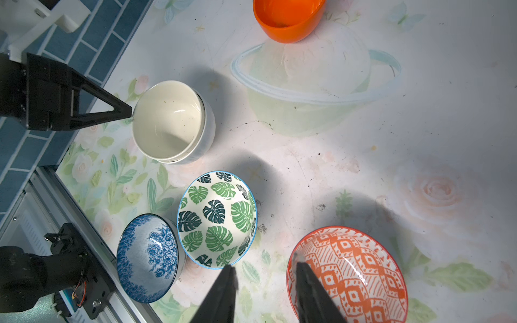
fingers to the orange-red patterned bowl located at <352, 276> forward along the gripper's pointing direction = 8.6 cm
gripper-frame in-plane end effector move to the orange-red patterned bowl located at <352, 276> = right: 11.5 cm; down: 13.1 cm
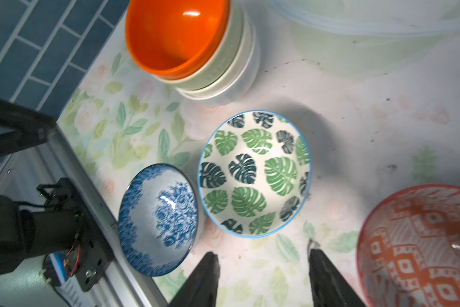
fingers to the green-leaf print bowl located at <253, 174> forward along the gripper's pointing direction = 13.7 cm
